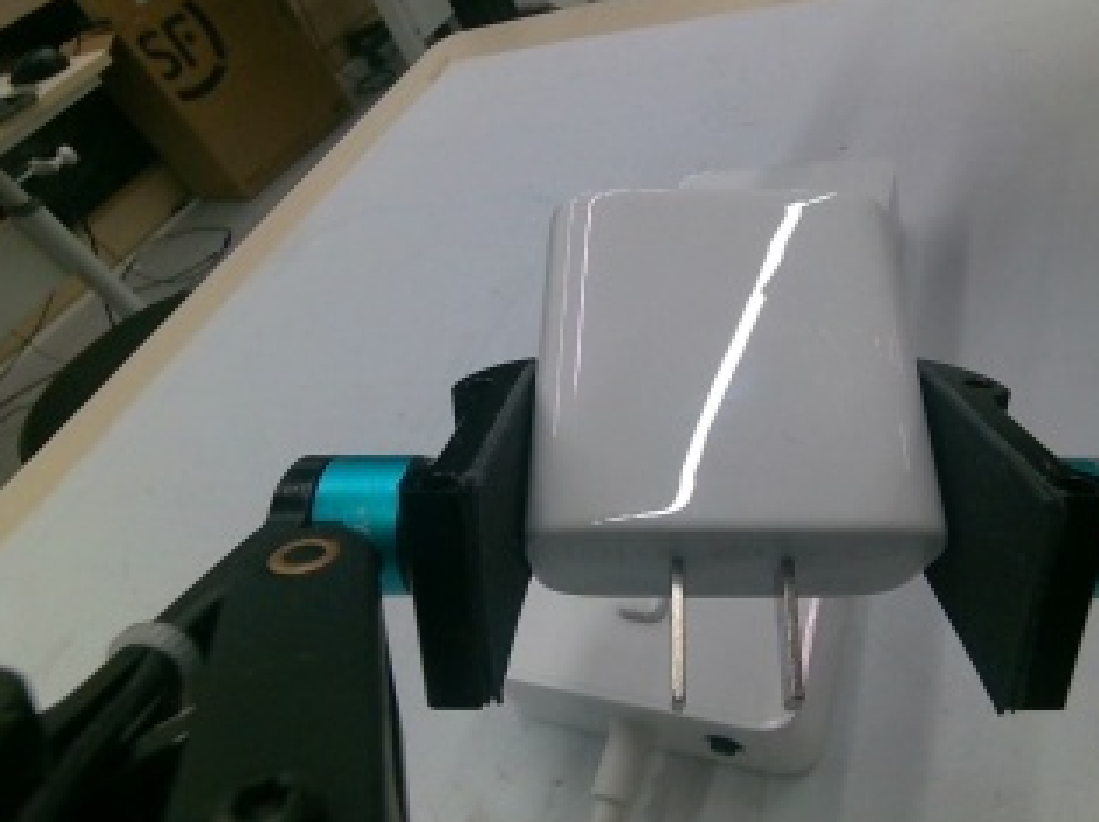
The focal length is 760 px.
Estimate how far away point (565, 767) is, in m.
0.199
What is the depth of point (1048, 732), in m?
0.171
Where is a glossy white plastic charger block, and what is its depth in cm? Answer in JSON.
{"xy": [733, 449], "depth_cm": 8.7}
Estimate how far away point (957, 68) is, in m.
0.366
